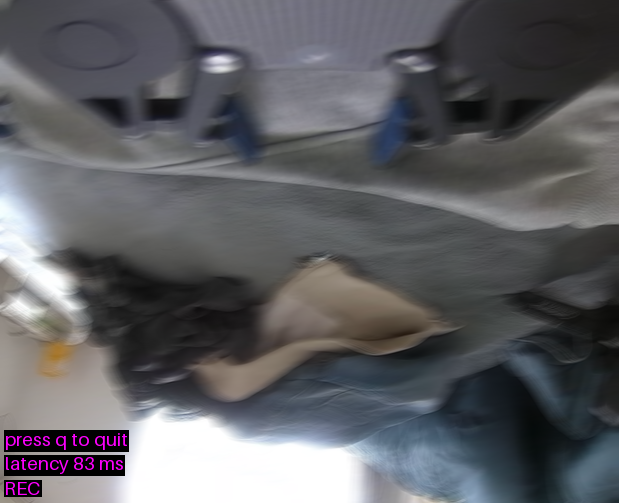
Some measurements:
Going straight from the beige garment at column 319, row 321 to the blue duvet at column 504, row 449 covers 36.7 centimetres.
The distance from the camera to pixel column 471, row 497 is 41.0 centimetres.
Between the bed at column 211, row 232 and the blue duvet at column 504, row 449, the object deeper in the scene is the blue duvet.
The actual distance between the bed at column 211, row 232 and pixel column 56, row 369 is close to 246.4 centimetres.
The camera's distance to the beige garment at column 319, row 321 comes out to 37.0 centimetres.
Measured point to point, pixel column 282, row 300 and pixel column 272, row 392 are 14.9 centimetres apart.
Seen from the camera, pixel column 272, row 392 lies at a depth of 42.3 centimetres.
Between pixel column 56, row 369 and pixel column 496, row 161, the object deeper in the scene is pixel column 56, row 369.
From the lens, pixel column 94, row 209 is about 29.7 centimetres away.
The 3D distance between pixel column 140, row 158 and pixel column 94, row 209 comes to 20.6 centimetres.
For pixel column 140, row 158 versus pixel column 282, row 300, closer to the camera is pixel column 140, row 158.
